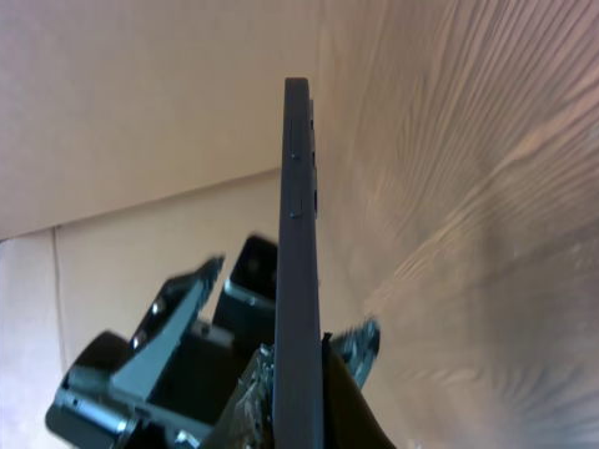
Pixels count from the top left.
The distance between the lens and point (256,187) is 108.3 centimetres.
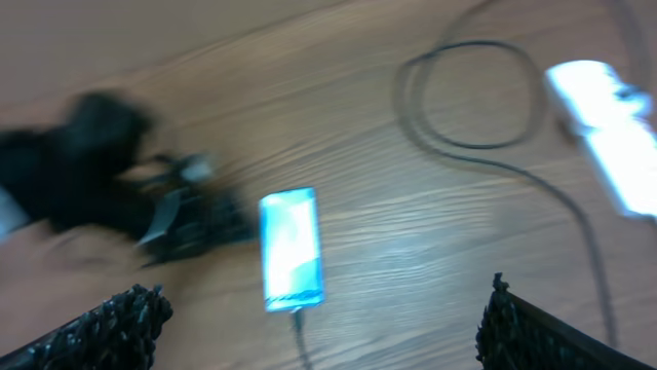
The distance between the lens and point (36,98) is 67.2 centimetres.
